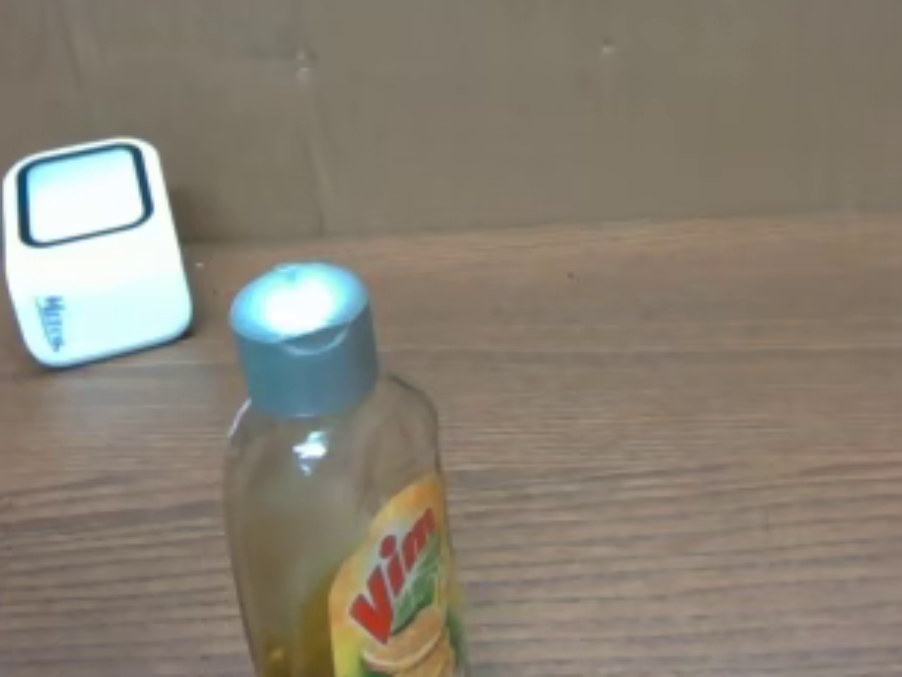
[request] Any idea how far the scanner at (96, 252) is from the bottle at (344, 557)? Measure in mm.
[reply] About 349 mm.
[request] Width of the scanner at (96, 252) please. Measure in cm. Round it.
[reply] About 9 cm.
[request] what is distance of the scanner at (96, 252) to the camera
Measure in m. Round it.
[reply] About 0.51 m.
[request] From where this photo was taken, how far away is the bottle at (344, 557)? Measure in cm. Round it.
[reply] About 22 cm.
